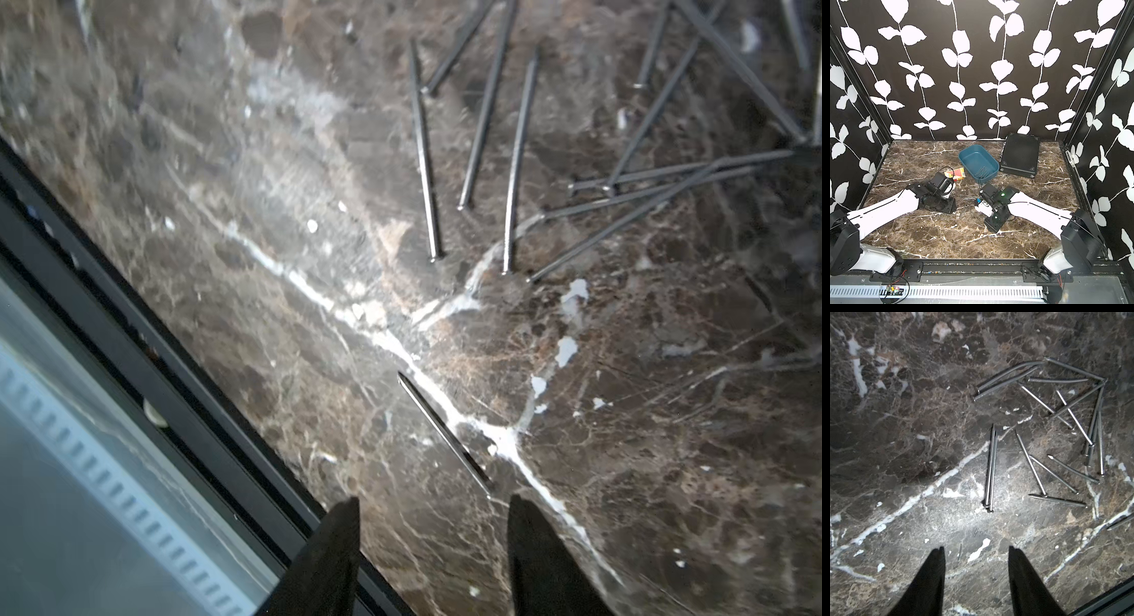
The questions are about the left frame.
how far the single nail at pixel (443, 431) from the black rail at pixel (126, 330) 18 cm
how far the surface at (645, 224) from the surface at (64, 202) 26 cm
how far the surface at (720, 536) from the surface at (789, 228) 13 cm
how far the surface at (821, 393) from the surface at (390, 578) 23 cm
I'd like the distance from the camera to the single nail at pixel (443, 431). 17 cm
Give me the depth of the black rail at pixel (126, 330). 20 cm
